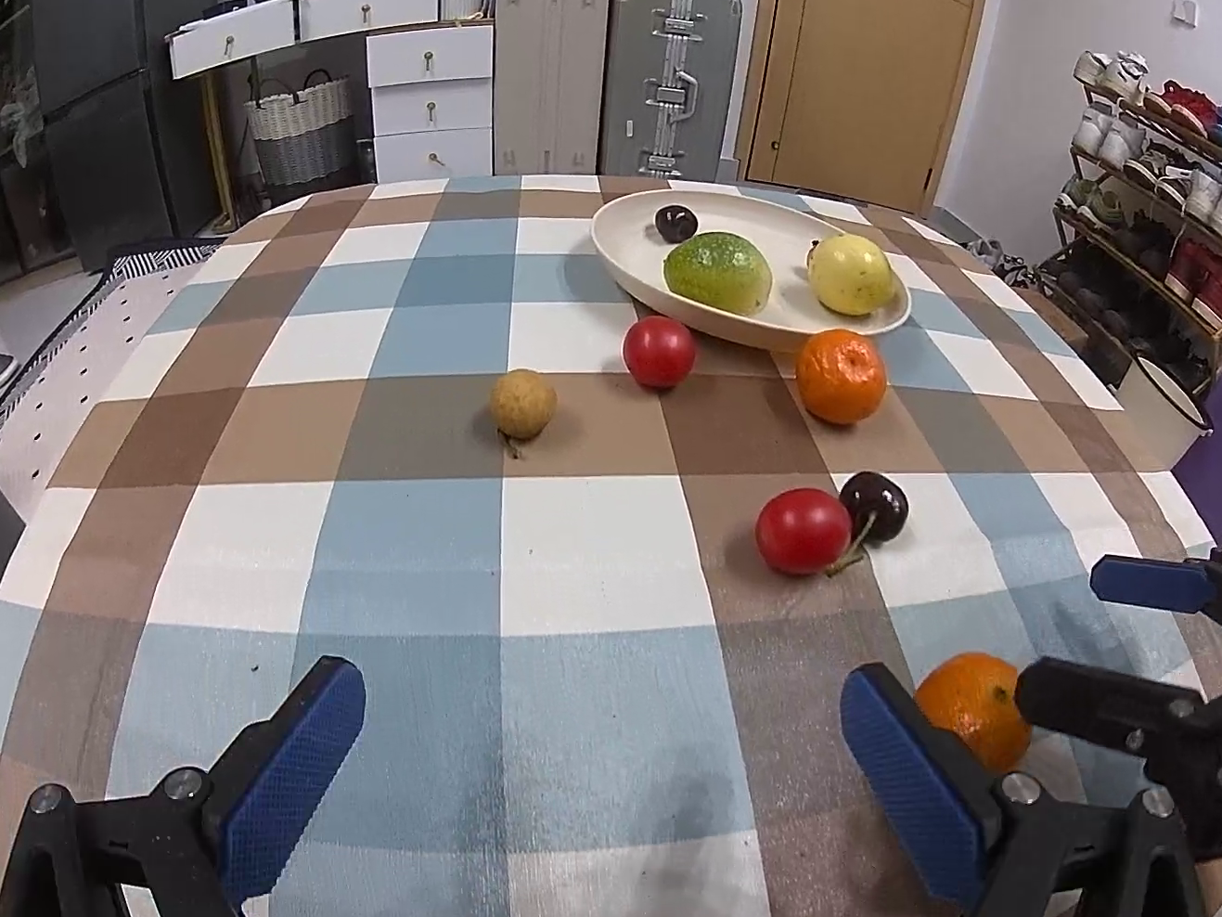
Query: If the yellow fruit at (851, 276) were pushed toward the right edge of the photo, would it get horizontally farther from the tan longan?
Result: yes
Query: Along the camera's left-right direction, which way would the yellow fruit at (851, 276) have to move to get closer to the tan longan: right or left?
Result: left
Query: If you spun the picture half a turn, which of the tan longan or the dark cherry at (675, 223) would sit higher in the frame?
Result: the tan longan
Query: Scanning the photo from top to bottom, which of the dark cherry at (675, 223) or the tan longan would you reach first?
Result: the dark cherry
